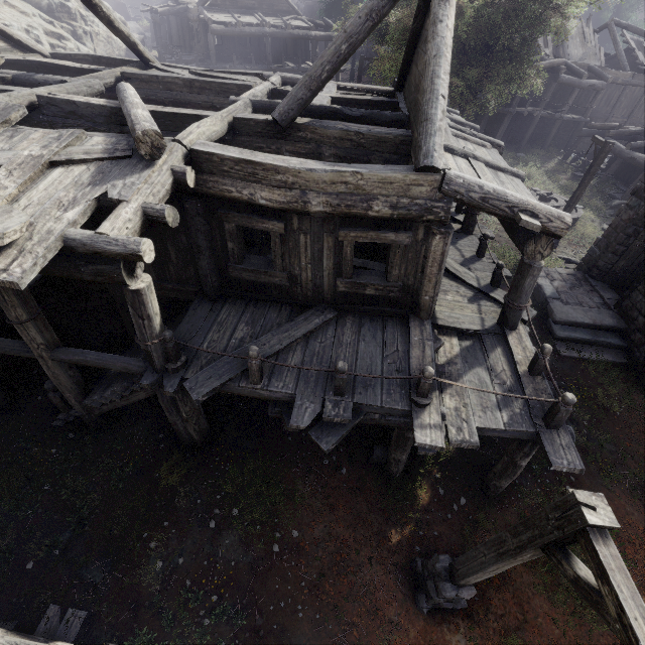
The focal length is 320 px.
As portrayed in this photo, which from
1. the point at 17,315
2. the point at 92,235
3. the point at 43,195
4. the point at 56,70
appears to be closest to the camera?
the point at 92,235

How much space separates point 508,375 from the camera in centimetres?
650

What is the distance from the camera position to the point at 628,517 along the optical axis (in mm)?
7422

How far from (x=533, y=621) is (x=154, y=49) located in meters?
56.3

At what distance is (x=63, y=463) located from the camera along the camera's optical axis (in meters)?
7.17

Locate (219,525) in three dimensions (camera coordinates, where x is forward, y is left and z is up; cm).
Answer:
(669, 214, -421)

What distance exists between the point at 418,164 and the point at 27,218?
567 cm

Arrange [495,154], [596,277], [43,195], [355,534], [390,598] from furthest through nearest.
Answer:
[596,277] → [495,154] → [355,534] → [390,598] → [43,195]

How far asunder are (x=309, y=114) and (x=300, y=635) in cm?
1137

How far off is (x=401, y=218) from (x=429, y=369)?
2.71 metres

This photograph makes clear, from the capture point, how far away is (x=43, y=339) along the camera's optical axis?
5.88 metres

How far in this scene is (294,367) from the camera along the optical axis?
561 centimetres

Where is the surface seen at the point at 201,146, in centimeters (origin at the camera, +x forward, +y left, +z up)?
(562, 212, 307)

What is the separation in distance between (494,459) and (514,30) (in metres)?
20.8

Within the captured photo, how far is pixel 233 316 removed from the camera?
7.07m

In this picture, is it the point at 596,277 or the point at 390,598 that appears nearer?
the point at 390,598

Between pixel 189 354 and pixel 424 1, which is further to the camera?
pixel 424 1

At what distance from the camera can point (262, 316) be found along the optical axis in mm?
7129

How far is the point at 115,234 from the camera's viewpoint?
168 inches

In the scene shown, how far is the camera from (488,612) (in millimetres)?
6195

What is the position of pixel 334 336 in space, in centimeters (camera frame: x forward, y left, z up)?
(680, -24, -29)

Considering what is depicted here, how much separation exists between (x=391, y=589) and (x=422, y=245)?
6593mm

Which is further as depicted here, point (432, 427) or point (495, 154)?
point (495, 154)
